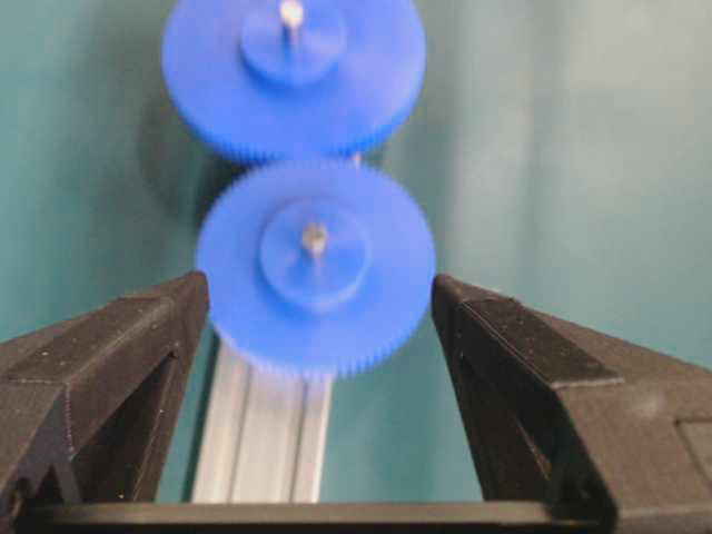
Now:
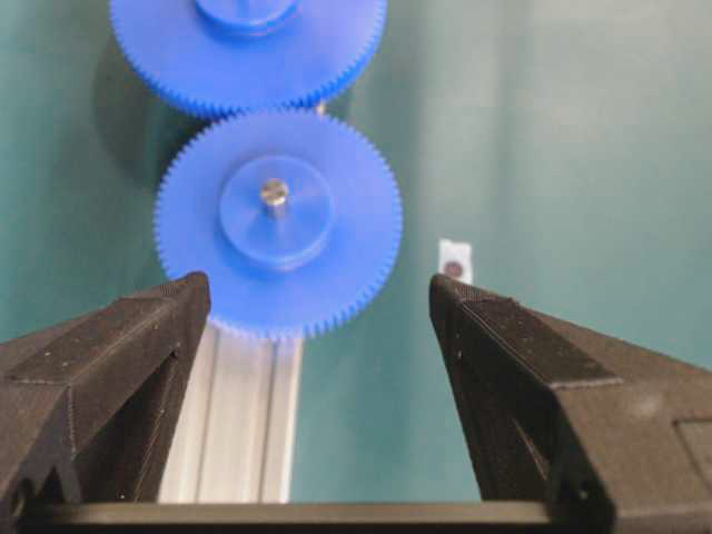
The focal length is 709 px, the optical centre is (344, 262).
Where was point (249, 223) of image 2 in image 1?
[288, 263]
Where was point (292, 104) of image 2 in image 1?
[331, 154]
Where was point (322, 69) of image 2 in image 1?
[361, 122]
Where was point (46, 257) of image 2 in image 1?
[87, 290]
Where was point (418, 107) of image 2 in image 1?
[451, 161]
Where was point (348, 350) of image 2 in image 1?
[376, 394]
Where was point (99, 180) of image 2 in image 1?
[142, 219]
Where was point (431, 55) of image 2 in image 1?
[464, 112]
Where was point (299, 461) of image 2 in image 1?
[324, 502]
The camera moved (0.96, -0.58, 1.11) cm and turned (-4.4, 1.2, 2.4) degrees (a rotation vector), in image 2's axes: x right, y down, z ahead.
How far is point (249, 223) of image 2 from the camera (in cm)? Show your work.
In image 1: (288, 263)
Lens distortion: small
Without the rotation = (288, 263) rotated by (4.4, -1.2, -2.4) degrees = (272, 211)
Shift in x = 272 − 249 = 23 px
Pixels from centre = 272 − 344 = -72 px
Depth = (focal length × move right − pixels from centre × move ahead) ÷ shift = (709 × 0.96 − (-72) × 1.11) ÷ 23 = (680.64 − (-79.92)) ÷ 23 = 760.56 ÷ 23 = 33.1 cm
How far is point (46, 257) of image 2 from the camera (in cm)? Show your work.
In image 1: (87, 290)
Lens distortion: small
Without the rotation = (87, 290) rotated by (4.4, -1.2, -2.4) degrees = (71, 247)
Shift in x = 71 − 46 = 25 px
Pixels from centre = 71 − 344 = -273 px
Depth = (focal length × move right − pixels from centre × move ahead) ÷ shift = (709 × 0.96 − (-273) × 1.11) ÷ 25 = (680.64 − (-303.03)) ÷ 25 = 983.67 ÷ 25 = 39.3 cm
